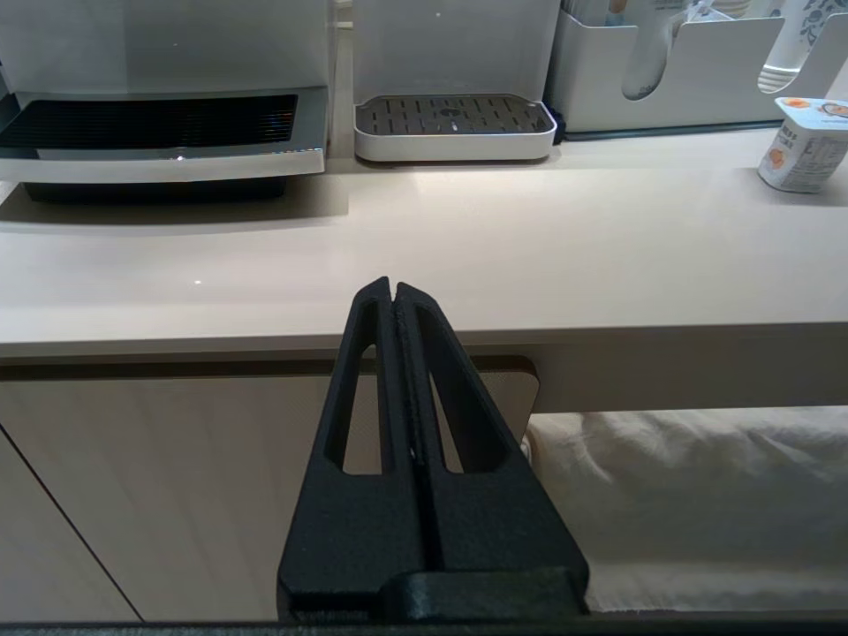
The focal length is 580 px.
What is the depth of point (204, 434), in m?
0.444
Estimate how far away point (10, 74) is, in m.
0.520
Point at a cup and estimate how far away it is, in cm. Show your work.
Position in the image: (811, 146)
Opposite edges: (807, 194), (832, 100)
Span in the image = sqrt((832 - 807)^2 + (194 - 100)^2) = 97 px
True span ≈ 7.8 cm
Distance from the camera = focal length * true span / span in the image = 580 * 7.8 / 97 = 46.6 cm
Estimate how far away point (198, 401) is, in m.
0.416
